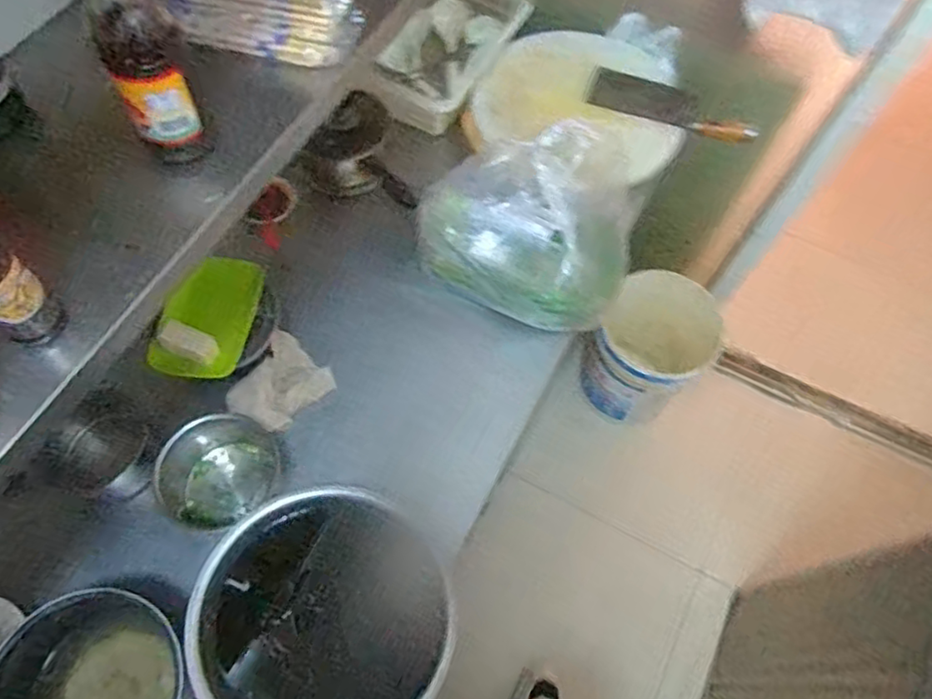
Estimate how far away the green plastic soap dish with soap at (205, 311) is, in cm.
82.3
